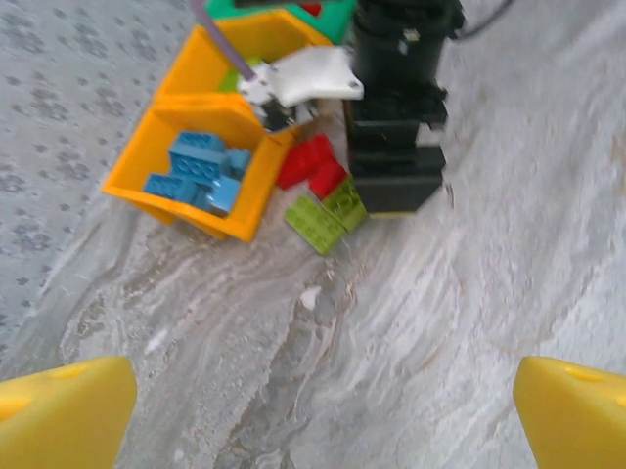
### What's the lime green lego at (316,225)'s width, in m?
0.032 m, roughly.

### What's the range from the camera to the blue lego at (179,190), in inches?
Looks like 15.8 in.

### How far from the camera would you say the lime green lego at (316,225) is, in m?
That's 0.357 m.

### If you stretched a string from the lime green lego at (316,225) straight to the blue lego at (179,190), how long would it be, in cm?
Best guess: 15.5 cm.

